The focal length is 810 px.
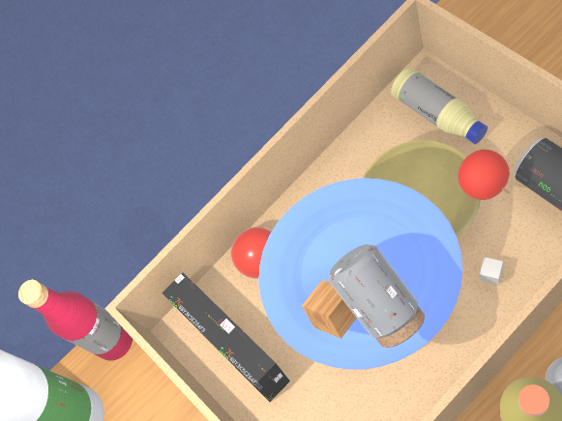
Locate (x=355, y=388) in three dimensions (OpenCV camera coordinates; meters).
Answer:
(0.096, 0.230, 1.047)

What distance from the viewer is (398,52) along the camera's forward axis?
1.174m

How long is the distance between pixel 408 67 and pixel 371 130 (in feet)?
0.382

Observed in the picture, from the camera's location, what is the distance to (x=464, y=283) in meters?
1.066

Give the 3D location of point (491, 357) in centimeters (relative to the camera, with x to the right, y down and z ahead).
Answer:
(23.7, 16.6, 91.5)

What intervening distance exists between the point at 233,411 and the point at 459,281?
0.342m

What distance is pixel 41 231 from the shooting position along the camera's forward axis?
226.7 centimetres

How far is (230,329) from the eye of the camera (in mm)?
1023

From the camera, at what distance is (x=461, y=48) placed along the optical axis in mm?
1129

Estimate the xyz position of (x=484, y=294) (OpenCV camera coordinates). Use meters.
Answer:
(0.263, 0.109, 1.054)

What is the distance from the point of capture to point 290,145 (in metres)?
1.116

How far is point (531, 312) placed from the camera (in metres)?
0.918

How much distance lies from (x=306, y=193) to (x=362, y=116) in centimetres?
14.5

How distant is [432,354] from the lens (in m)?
1.040

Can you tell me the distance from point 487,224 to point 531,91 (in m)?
0.185

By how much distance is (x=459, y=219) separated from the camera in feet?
3.561

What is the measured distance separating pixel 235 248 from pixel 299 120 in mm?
193
